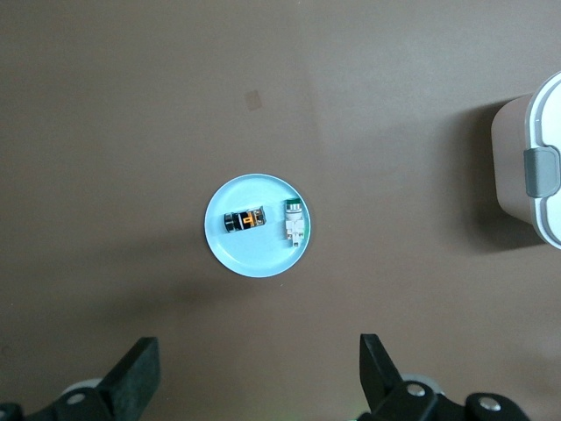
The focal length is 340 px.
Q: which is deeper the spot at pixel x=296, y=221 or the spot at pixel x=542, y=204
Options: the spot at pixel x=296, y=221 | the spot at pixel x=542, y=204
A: the spot at pixel x=296, y=221
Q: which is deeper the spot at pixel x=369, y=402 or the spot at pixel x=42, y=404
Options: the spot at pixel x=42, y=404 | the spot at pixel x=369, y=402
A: the spot at pixel x=42, y=404
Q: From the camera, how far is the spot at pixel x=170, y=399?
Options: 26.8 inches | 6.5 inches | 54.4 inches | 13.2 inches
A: 26.8 inches
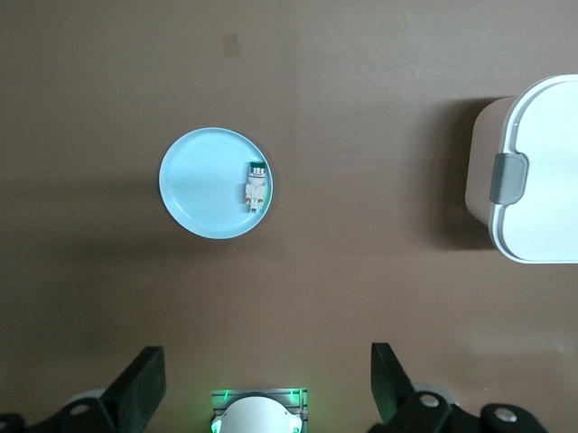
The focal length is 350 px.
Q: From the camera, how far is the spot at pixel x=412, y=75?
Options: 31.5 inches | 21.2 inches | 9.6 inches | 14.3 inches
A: 21.2 inches
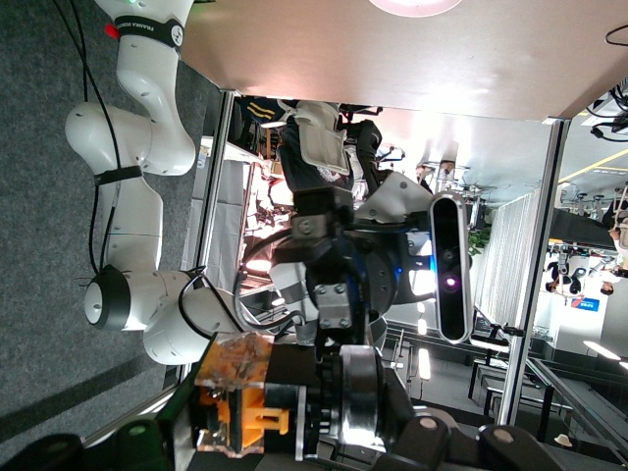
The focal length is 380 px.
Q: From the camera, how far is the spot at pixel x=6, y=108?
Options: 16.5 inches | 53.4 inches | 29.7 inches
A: 29.7 inches
